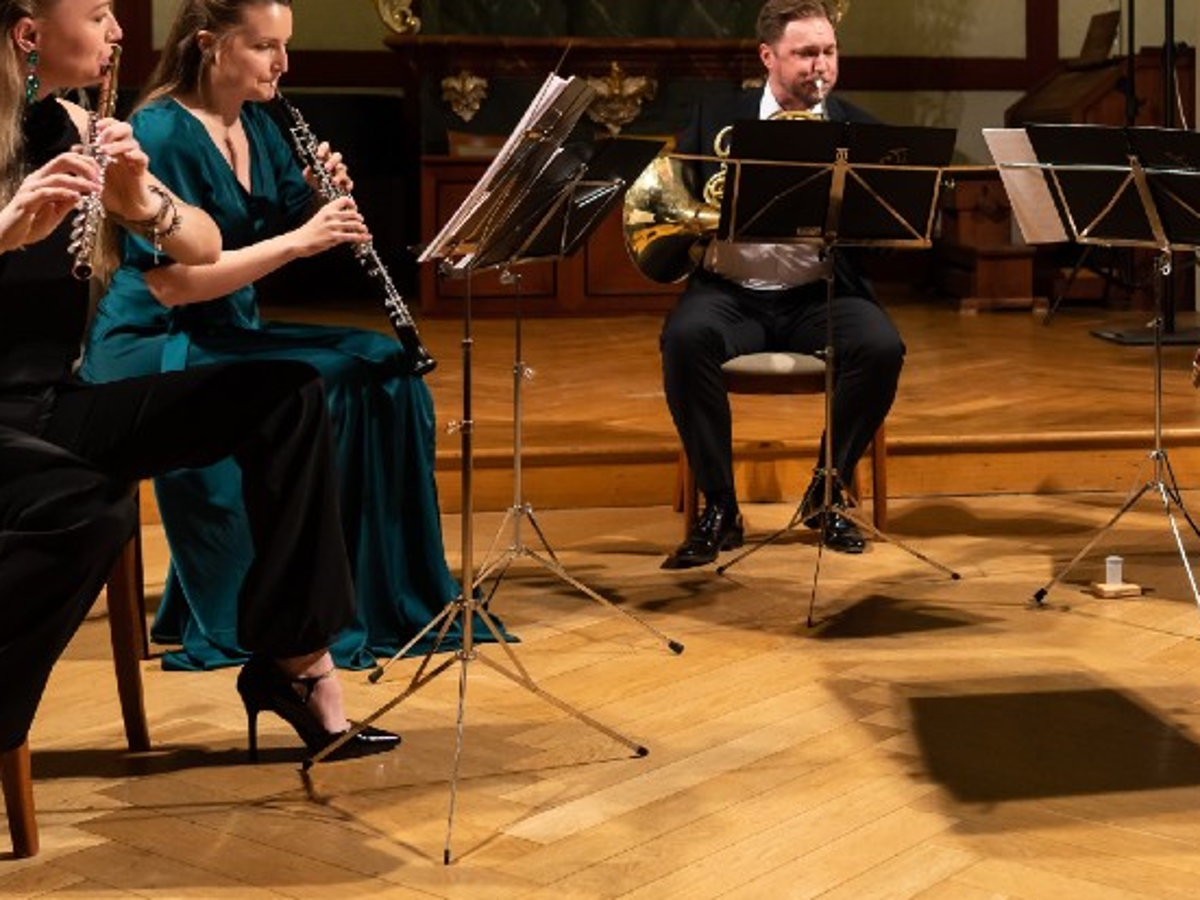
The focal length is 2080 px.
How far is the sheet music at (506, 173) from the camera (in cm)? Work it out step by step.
Endpoints: (583, 81), (448, 270)
Physical size ~ 32.2 cm
Size in the image = sqrt((583 - 448)**2 + (270 - 81)**2) = 232 px
Depth = focal length * physical size / size in the image = 2080 * 32.2 / 232 = 288.7 cm
